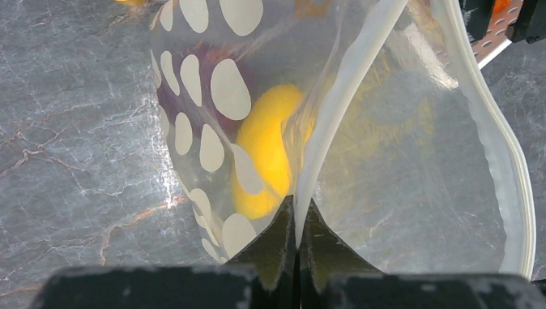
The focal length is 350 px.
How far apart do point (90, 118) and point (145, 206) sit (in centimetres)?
9.1

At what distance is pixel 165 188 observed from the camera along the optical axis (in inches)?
13.18

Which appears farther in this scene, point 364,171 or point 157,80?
point 364,171

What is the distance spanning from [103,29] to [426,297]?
322mm

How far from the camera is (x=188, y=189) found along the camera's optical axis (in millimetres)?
326

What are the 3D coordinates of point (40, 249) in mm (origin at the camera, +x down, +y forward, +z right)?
(86, 333, -209)

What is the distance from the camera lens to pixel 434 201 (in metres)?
0.383

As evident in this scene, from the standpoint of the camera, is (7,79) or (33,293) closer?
(7,79)

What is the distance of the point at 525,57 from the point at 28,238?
0.521 m

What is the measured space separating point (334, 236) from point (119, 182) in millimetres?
277

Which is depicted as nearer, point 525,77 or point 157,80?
point 157,80

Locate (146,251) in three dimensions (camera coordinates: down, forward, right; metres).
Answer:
(0.093, 0.348, -0.122)

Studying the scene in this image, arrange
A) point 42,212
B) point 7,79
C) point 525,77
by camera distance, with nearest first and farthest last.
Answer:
point 7,79, point 42,212, point 525,77

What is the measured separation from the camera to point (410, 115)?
1.134ft

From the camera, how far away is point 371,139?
0.352 m

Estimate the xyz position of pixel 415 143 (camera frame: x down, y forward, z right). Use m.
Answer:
(-0.012, 0.359, 0.151)

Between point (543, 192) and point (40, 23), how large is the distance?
0.549 m

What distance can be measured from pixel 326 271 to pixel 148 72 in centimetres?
27.6

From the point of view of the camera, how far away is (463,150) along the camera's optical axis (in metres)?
0.366

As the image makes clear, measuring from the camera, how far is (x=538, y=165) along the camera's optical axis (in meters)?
0.393

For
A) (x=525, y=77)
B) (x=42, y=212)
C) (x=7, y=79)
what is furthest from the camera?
(x=525, y=77)

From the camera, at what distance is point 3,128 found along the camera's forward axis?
302 mm

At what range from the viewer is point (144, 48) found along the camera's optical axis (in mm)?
301
